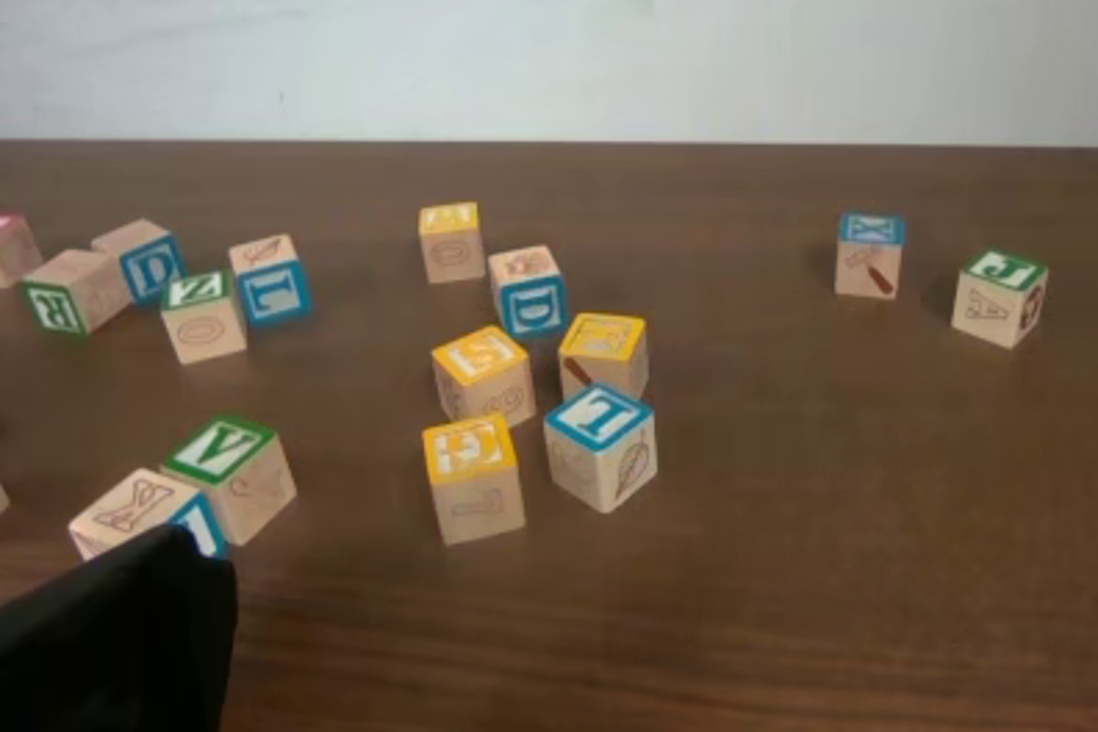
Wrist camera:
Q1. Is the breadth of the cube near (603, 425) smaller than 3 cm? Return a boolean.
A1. False

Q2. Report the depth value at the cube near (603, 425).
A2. 32.9 cm

